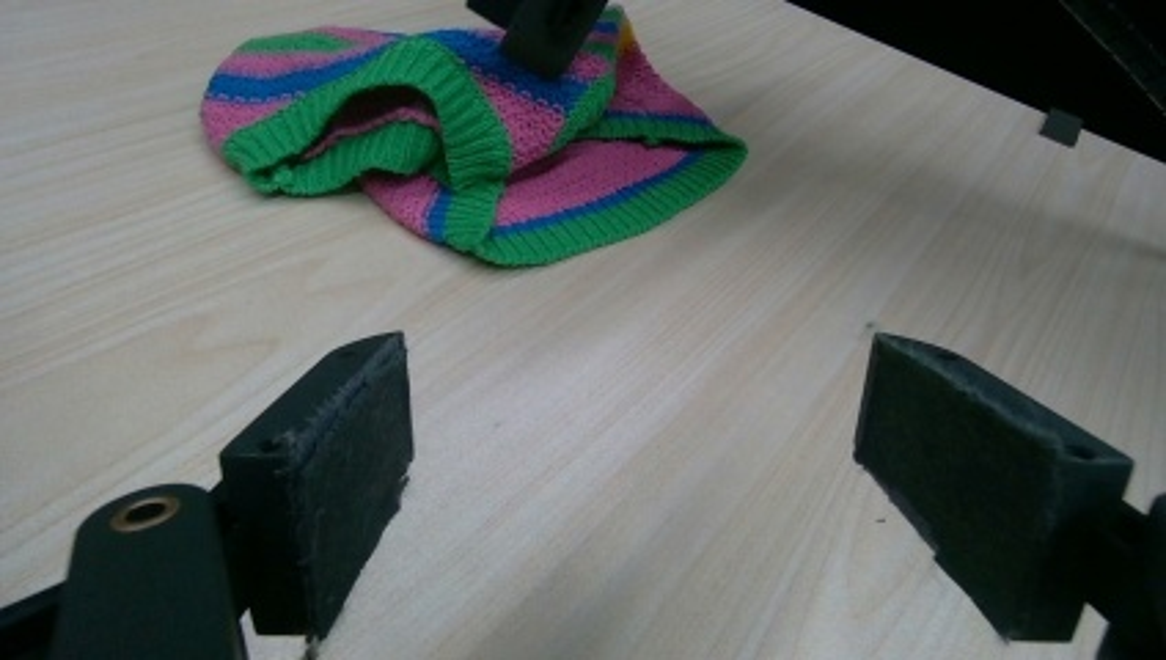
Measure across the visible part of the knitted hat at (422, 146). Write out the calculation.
Actual size ≈ 20.9 cm
Endpoints: (227, 159), (715, 127)
Size in the image = √((715 − 227)² + (159 − 127)²) = 489 px
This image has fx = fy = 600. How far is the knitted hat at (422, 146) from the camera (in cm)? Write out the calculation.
Depth = focal length × actual size ÷ size in the image = 600 × 20.9 ÷ 489 = 25.6 cm
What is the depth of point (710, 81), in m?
0.342
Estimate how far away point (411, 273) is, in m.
0.208
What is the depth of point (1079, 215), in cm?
30.7
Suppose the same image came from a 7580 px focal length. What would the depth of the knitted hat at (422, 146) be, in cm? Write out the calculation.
Depth = focal length × actual size ÷ size in the image = 7580 × 20.9 ÷ 489 = 324.0 cm
